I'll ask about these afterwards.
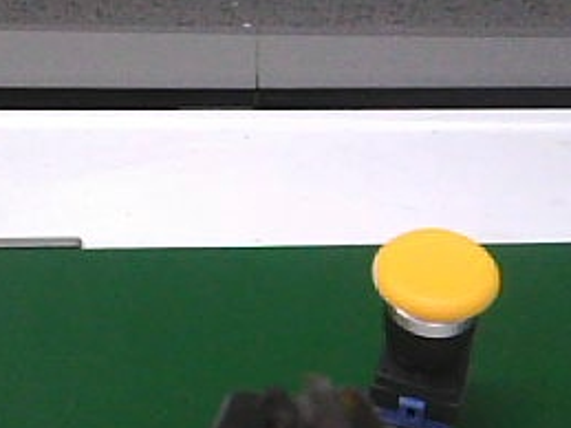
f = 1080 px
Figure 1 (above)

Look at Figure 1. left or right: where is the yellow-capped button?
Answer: right
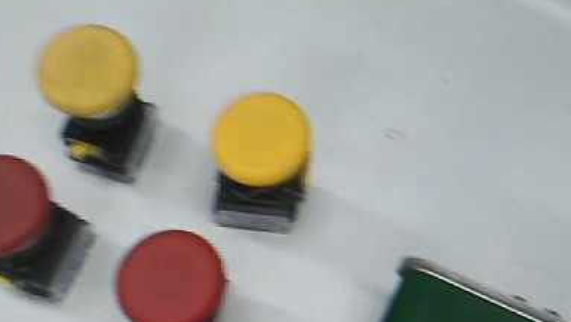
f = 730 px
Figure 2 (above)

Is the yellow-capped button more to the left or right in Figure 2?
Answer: left
